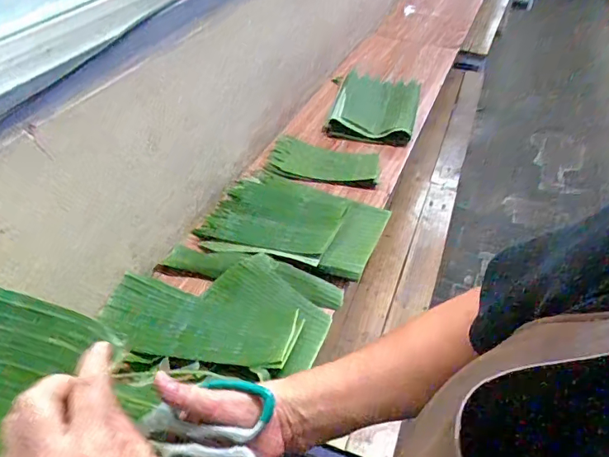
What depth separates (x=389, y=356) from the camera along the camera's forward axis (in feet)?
1.405

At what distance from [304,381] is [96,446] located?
0.651 feet

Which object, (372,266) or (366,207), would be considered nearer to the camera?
(366,207)

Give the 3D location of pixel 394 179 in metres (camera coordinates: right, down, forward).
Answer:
(0.191, -0.104, 1.030)

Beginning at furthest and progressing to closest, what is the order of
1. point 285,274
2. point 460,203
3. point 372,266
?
point 460,203 → point 372,266 → point 285,274

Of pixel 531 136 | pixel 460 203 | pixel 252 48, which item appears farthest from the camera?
pixel 531 136

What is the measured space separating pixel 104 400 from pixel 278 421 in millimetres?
175

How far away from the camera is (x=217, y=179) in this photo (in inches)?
39.51

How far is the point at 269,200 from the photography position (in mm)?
961

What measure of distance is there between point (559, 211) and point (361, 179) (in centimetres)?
162.2

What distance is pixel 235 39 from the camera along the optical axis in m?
1.036

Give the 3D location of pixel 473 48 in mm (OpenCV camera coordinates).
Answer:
(753, -805, 2171)

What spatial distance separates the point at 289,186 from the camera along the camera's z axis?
1.003 m

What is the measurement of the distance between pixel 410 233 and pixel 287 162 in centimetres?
46.5

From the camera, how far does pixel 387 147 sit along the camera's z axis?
1109 millimetres

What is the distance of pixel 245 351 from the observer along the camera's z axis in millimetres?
710

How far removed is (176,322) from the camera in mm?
737

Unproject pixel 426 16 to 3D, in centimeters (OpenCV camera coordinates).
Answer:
(46.2, -80.3, 184.6)

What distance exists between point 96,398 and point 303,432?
0.647ft

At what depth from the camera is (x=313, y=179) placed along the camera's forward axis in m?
1.026

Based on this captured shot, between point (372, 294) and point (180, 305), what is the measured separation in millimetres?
555

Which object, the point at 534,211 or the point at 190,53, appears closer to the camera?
the point at 190,53

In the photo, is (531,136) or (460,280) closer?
(460,280)
